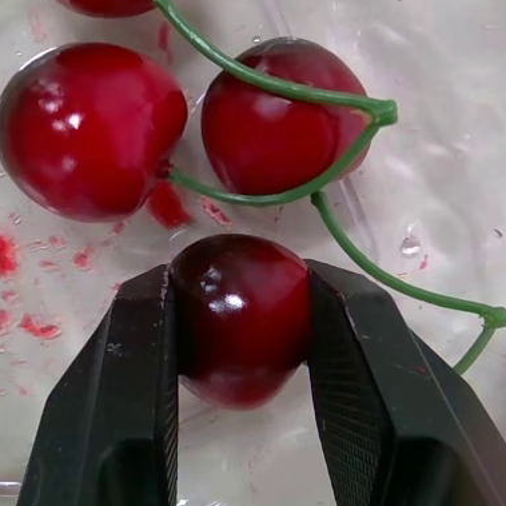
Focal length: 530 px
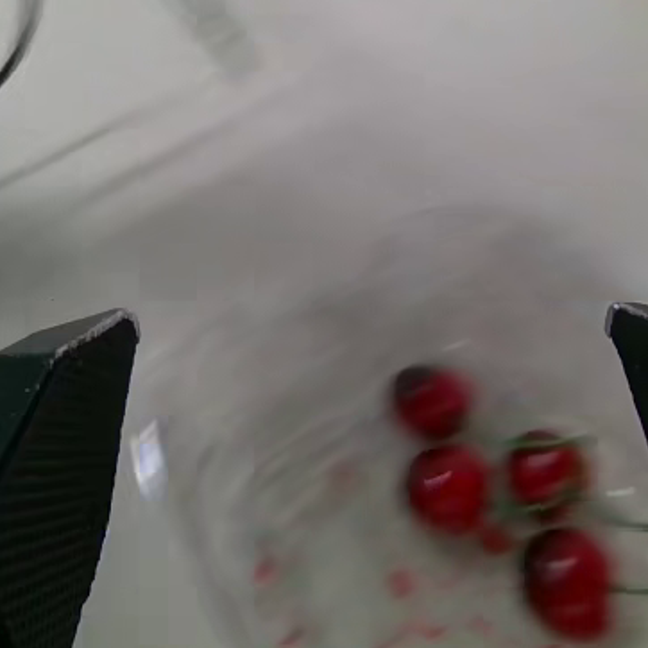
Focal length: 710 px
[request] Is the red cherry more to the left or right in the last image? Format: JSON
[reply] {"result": "right"}
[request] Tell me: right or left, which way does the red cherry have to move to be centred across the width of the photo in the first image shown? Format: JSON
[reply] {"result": "right"}
